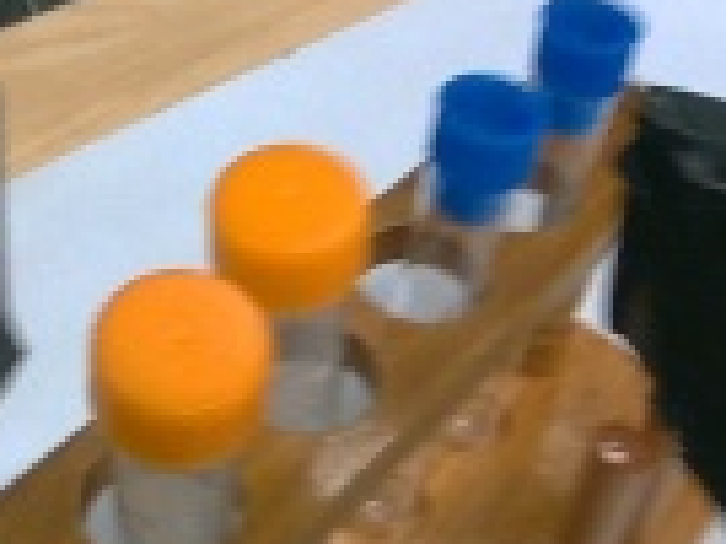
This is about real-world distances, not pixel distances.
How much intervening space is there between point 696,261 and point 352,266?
0.066 metres

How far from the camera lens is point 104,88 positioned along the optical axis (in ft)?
1.295

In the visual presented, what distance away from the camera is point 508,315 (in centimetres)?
19.6

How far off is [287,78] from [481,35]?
7.4 centimetres

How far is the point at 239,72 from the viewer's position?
1.339 ft

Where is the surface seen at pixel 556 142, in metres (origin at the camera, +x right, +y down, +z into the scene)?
(0.032, -0.023, 0.205)

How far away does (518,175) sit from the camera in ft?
0.575

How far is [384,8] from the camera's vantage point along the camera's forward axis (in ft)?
1.465

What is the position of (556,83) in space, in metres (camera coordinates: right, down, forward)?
(0.031, -0.031, 0.193)

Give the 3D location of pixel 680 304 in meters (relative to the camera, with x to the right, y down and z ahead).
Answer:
(0.024, 0.002, 0.094)

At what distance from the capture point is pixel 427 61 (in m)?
0.391

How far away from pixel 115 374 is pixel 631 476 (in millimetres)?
97

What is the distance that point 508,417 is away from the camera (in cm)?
27.1

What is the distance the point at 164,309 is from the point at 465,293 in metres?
0.074

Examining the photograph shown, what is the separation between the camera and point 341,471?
172 millimetres

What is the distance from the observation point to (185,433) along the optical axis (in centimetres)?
13.0
